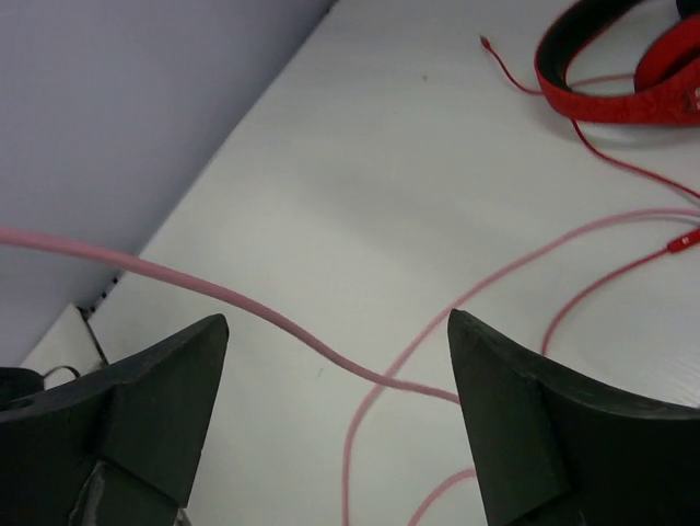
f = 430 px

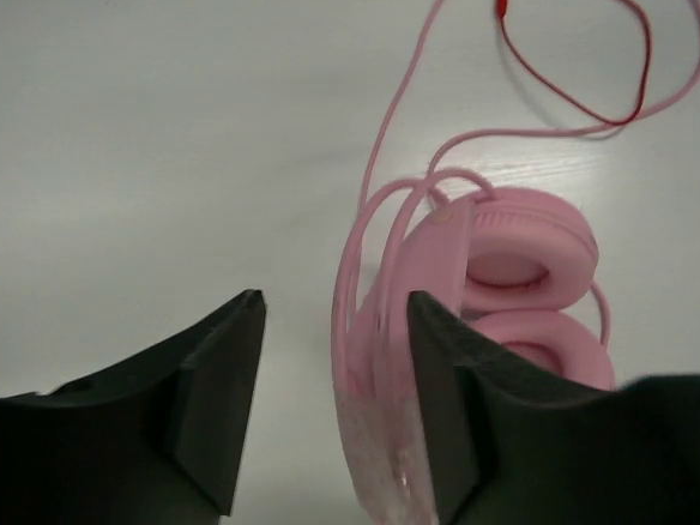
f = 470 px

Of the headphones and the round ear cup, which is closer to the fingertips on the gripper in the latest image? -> the headphones
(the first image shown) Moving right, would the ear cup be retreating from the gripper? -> yes
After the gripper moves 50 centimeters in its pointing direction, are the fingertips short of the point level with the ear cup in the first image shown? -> no
